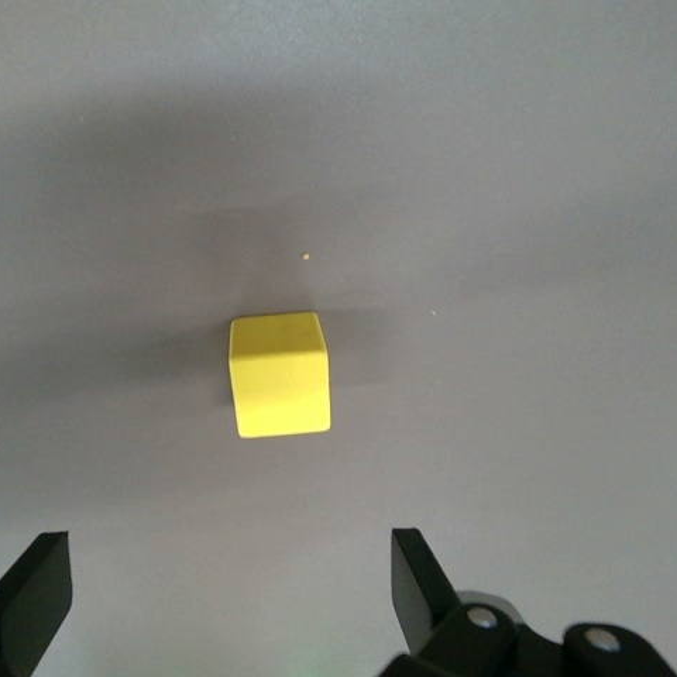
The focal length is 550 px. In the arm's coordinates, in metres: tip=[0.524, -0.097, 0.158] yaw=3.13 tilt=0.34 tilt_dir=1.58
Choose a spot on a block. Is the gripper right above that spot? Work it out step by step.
Block: pixel (281, 374)
Going straight down, the gripper lands at: (240, 343)
Offset right in the image ≈ 0.020 m
Offset up in the image ≈ -0.013 m
Image right, in the arm's axes = (cos(yaw), sin(yaw)) = (cos(3.13), sin(3.13)) = (-1.000, 0.012)
Image up, in the arm's axes = (-sin(yaw), cos(yaw)) = (-0.012, -1.000)
Move = offset right * image right + offset up * image up = 0.020 * (-1.000, 0.012) + (-0.013) * (-0.012, -1.000) = (-0.020, 0.013) m
New position = tip + move = (0.524, -0.097) + (-0.020, 0.013) = (0.504, -0.084) m
Distance to move = sqrt((-0.020)^2 + 0.013^2) = 0.024 m
Lined up (within 0.02 m)? 0.024 >= 0.02, so no
